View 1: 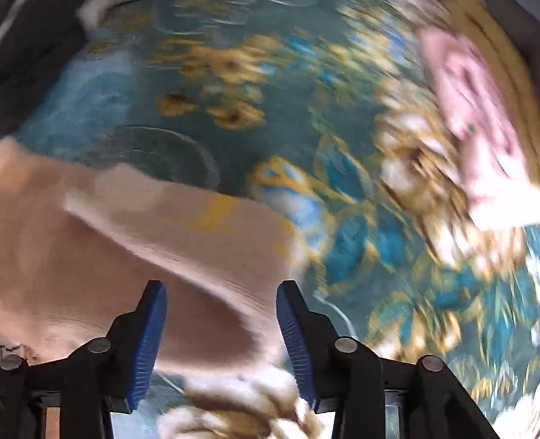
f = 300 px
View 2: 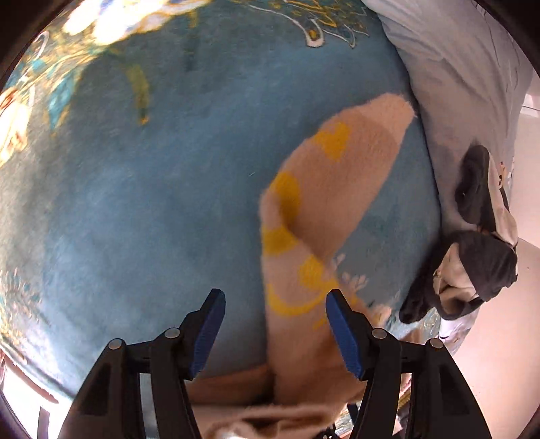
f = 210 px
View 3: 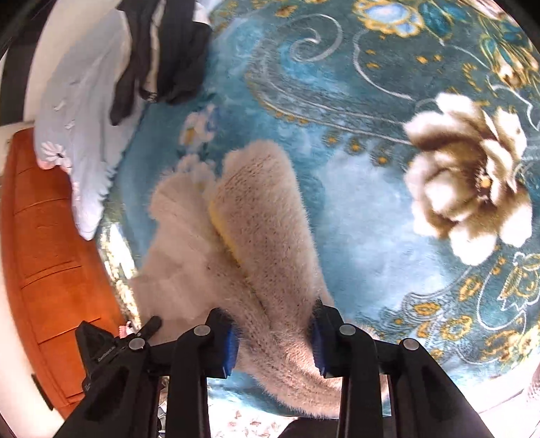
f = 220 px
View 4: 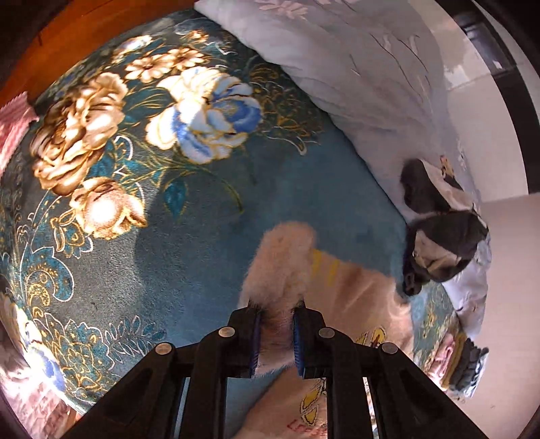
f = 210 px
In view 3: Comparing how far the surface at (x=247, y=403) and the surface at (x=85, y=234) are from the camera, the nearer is the surface at (x=247, y=403).
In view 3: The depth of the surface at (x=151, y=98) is 12.4 inches.
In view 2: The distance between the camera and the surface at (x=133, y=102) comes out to 3.6 inches.
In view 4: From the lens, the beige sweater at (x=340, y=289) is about 13.2 inches away.
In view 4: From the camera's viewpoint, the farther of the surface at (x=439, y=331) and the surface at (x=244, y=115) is the surface at (x=439, y=331).
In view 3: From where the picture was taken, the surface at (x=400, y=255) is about 6.9 inches away.
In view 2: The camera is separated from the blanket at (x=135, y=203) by 4.5 inches.
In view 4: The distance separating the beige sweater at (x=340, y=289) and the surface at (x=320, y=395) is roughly 8.6 inches.
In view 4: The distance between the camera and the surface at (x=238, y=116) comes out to 12.1 inches.
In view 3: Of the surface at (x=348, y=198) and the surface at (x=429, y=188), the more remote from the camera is the surface at (x=348, y=198).
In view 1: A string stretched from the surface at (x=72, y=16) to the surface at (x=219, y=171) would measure 9.3 inches.
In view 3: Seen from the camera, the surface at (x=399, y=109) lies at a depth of 6.2 inches.
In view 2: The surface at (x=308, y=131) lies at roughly 5.7 inches from the camera.
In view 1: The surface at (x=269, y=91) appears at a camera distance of 10.0 inches.
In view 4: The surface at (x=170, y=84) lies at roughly 10.2 inches from the camera.
